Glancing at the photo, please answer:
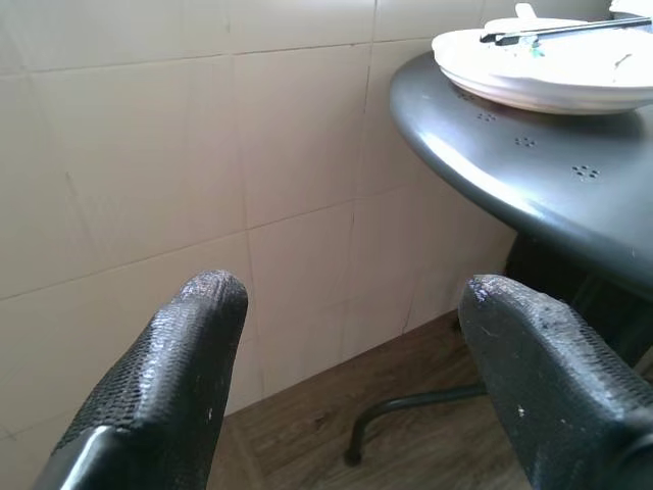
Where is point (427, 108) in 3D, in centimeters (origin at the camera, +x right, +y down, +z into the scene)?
(8.5, -12.0, 36.3)

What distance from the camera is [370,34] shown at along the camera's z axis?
0.53 m

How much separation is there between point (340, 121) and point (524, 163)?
1.109ft

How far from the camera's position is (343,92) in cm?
55.5

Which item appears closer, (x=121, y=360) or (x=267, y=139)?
(x=121, y=360)

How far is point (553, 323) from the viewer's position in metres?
0.07

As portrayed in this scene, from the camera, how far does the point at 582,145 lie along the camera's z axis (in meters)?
0.31

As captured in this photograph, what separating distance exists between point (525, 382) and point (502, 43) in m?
0.33

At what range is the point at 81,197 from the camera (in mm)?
459

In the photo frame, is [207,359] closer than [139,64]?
Yes

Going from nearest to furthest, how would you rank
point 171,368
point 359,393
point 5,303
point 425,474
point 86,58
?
point 171,368 → point 86,58 → point 5,303 → point 425,474 → point 359,393

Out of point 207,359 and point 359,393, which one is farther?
point 359,393

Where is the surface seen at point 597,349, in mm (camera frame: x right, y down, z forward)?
(42, 16, 65)

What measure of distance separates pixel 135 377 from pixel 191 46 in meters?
0.45

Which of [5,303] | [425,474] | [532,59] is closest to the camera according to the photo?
[532,59]

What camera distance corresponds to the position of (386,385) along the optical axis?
0.89 meters

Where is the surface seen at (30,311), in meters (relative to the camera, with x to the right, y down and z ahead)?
(-0.368, 0.082, 0.506)

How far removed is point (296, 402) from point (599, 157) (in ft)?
2.41

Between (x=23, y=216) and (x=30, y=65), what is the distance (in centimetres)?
15.9

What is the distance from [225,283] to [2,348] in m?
0.59

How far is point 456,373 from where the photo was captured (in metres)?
0.92

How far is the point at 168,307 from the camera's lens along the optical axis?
0.08 meters

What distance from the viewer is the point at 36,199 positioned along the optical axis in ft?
1.43
